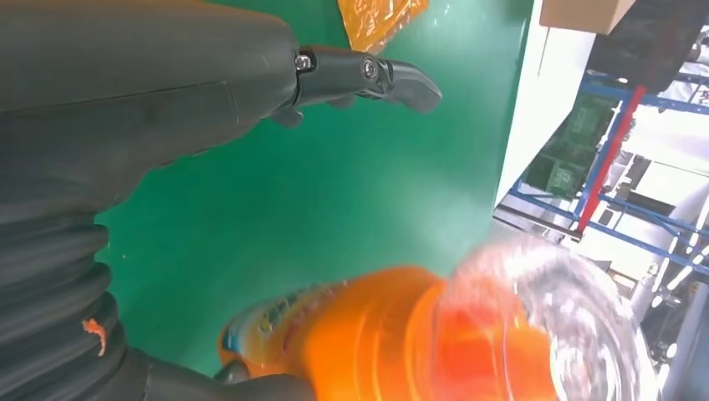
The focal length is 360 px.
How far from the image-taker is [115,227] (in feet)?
0.80
